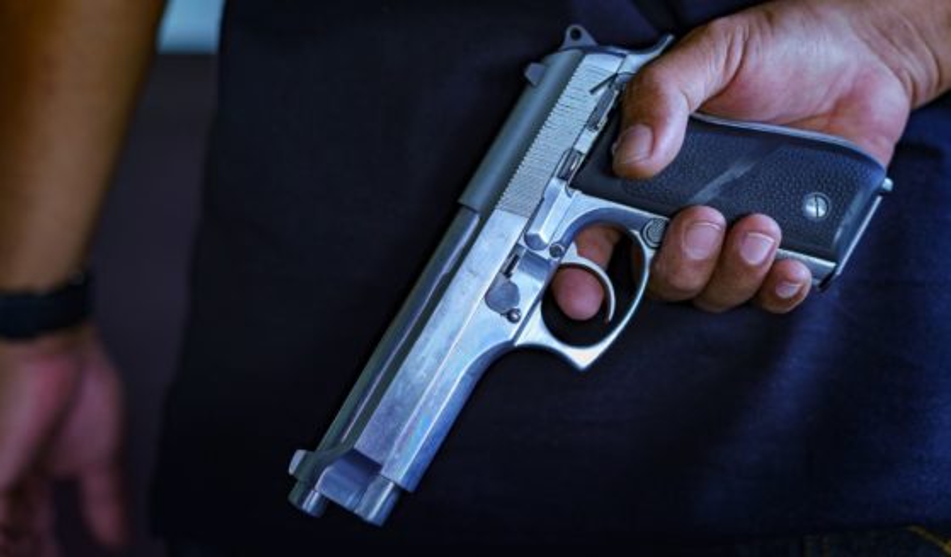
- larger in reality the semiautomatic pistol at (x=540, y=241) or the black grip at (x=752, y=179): The semiautomatic pistol.
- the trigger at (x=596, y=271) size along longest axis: 0.028 m.
